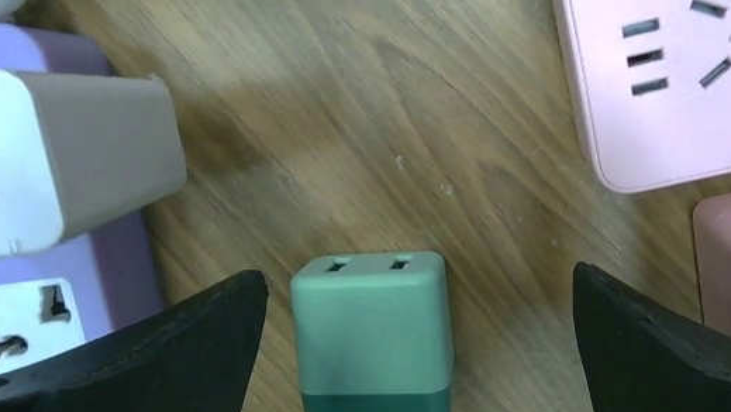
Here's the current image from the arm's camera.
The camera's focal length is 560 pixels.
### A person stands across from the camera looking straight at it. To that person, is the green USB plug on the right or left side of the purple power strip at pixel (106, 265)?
left

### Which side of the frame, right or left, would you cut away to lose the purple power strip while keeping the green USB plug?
left

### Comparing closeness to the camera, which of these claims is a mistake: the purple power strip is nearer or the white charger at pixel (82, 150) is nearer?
the purple power strip is nearer

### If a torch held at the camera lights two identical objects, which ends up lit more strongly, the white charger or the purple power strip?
the white charger

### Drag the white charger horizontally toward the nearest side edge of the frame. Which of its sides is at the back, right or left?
right

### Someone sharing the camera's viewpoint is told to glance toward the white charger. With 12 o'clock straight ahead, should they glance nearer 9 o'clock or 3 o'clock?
9 o'clock

